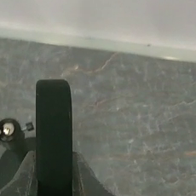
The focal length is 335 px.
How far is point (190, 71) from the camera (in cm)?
55.5
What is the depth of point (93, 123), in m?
0.531
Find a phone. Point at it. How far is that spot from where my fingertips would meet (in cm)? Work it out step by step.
Where the fingertips would meet: at (57, 159), depth: about 14.9 cm
Phone: at (54, 180), depth: about 10.8 cm
Ahead = object depth - fingertip depth = 10.8 - 14.9 = -4.1 cm
Right of the fingertips: about 0.0 cm
Down from the fingertips: about 0.1 cm
Total distance = sqrt(ahead^2 + right^2 + down^2) = sqrt((-4.1)^2 + 0.0^2 + 0.1^2) = 4.1 cm
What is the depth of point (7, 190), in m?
0.099
